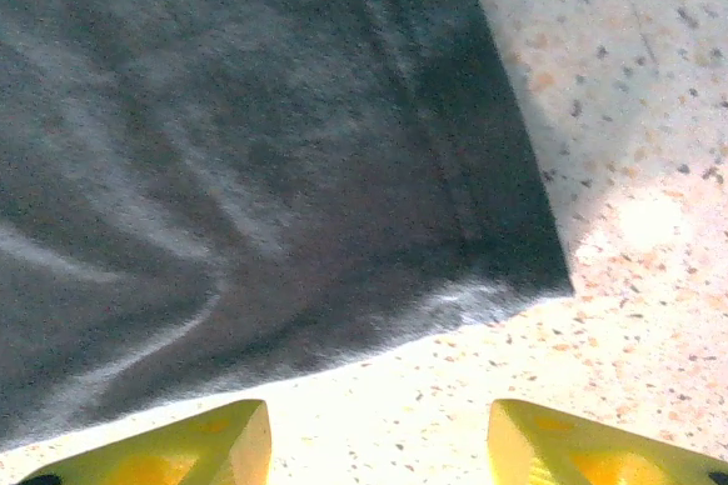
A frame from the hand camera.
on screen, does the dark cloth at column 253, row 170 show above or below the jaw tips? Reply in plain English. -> The dark cloth at column 253, row 170 appears above the jaw tips in the image.
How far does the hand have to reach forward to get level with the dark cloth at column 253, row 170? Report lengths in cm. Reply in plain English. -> Something like 6.1 centimeters.
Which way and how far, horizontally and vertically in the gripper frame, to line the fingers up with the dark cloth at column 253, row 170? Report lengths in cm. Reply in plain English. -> You'd move 3.4 centimeters left and 3.0 centimeters up.
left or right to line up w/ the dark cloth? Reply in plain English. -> The answer is left.
